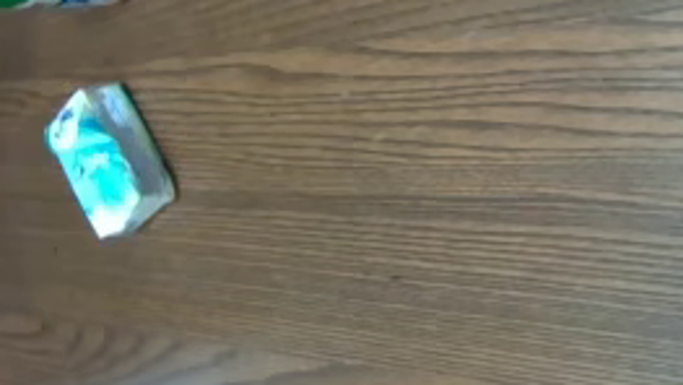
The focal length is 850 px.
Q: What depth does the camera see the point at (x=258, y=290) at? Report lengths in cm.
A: 47.9 cm.
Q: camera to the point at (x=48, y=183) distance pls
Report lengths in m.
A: 0.583 m.
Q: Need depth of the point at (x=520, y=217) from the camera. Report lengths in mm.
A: 362 mm.
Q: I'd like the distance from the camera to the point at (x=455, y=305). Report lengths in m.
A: 0.395 m.
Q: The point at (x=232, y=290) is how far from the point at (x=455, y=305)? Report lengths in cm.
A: 14.8 cm.
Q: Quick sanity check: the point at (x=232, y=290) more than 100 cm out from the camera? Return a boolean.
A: False
